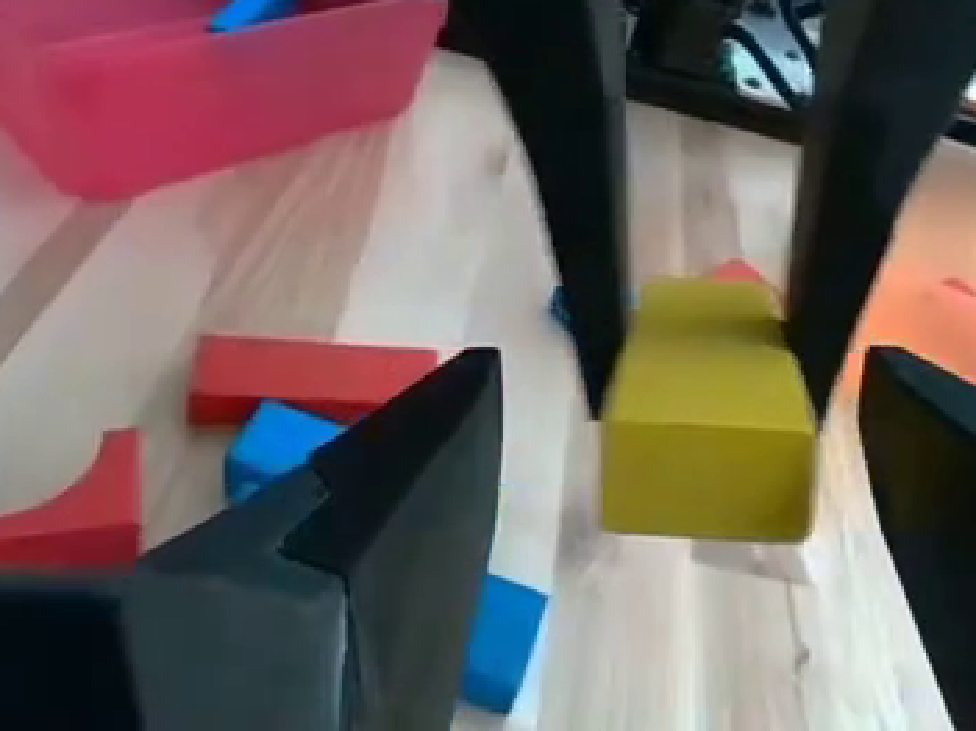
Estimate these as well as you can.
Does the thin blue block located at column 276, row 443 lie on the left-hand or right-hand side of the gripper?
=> left
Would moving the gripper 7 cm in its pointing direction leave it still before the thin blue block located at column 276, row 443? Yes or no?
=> yes
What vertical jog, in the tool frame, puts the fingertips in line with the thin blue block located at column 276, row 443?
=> 9.1 cm down
